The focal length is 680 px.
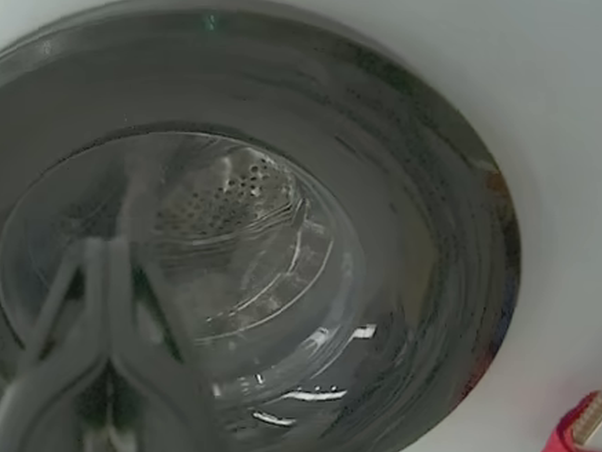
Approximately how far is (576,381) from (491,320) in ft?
0.526

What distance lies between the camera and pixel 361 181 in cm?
49.9

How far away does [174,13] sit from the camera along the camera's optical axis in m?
0.394

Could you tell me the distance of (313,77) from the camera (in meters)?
0.432

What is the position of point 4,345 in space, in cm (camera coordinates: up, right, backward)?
(-10.5, -25.3, -55.4)

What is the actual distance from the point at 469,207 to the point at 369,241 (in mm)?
73

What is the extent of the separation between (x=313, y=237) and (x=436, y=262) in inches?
3.96

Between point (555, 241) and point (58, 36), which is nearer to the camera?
point (58, 36)

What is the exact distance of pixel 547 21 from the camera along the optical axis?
484 millimetres

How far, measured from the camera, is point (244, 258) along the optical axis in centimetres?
60.4

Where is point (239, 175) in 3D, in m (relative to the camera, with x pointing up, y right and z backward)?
(0.040, -0.050, -0.552)

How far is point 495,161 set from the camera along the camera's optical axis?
1.585 feet

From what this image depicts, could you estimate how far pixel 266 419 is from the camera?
641mm

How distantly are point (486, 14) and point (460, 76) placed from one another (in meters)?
0.041

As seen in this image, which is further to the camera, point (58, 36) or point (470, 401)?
point (470, 401)

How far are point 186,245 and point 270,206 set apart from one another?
3.09 inches

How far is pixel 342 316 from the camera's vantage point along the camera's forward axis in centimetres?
59.9

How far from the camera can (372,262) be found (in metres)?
0.551

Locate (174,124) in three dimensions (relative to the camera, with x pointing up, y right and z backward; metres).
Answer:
(0.068, -0.084, -0.456)

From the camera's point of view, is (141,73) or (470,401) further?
(470,401)

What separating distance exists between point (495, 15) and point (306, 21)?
129mm
